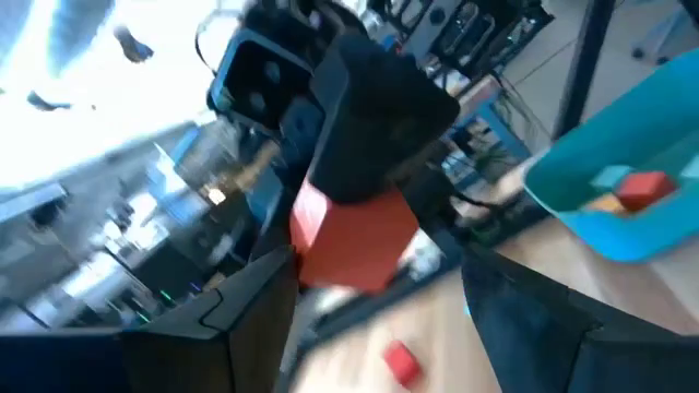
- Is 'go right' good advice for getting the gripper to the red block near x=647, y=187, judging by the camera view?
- Yes
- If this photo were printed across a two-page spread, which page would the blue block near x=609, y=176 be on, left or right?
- Right
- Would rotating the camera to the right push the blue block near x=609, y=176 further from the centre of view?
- No
